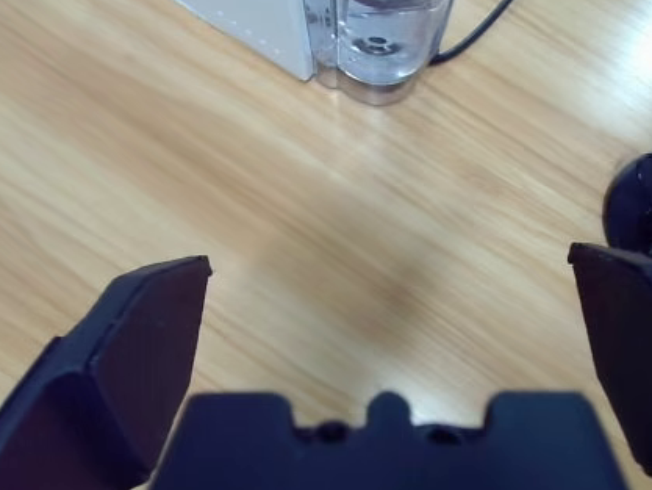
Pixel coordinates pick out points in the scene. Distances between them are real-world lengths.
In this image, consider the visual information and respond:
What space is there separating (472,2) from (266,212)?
23.0 cm

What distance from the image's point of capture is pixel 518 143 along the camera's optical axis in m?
0.335

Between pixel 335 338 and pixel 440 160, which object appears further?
pixel 440 160

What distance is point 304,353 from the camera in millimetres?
305

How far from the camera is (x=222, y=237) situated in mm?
329

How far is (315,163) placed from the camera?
33.9 centimetres

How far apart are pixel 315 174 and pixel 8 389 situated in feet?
0.780

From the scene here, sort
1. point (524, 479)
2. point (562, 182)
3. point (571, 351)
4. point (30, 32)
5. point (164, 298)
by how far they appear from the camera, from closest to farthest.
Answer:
1. point (524, 479)
2. point (164, 298)
3. point (571, 351)
4. point (562, 182)
5. point (30, 32)

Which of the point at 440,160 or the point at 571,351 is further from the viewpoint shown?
the point at 440,160

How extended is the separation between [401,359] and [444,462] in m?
0.261

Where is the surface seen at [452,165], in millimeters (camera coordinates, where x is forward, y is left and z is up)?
(333, -92, 58)

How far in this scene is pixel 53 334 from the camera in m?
0.317

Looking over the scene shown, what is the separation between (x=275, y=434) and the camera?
53mm

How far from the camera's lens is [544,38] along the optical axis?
1.166 ft

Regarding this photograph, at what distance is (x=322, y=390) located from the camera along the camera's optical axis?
29.8 centimetres

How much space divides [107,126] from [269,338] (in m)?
0.189

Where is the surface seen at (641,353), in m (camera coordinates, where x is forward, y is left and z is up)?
(0.082, -0.061, -0.021)

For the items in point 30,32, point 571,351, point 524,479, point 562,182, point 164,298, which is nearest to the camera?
point 524,479

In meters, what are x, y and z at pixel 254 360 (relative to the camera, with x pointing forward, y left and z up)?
(0.305, 0.046, -0.076)

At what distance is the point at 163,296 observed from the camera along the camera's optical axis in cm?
10.2

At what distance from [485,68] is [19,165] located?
33.8 cm

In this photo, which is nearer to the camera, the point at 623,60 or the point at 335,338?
the point at 335,338

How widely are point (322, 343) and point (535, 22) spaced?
0.970 ft
